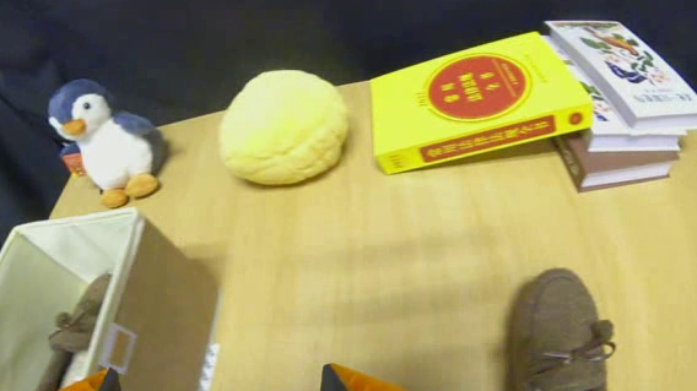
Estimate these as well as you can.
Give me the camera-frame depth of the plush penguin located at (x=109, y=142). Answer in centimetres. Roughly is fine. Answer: 51
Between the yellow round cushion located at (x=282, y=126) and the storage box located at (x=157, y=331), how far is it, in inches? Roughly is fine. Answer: 11
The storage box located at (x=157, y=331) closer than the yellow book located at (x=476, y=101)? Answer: Yes.
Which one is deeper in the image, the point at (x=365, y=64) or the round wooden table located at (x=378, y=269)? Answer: point at (x=365, y=64)
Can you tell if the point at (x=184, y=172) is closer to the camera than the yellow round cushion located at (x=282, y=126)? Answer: No.
